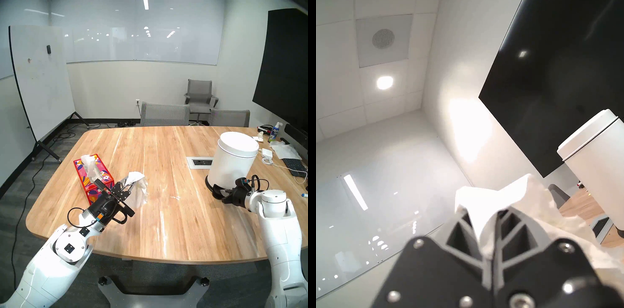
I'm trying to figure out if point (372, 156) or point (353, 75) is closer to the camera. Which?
point (353, 75)

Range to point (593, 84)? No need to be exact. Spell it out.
one hundred three centimetres

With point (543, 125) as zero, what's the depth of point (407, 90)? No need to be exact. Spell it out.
one hundred fifty-two centimetres

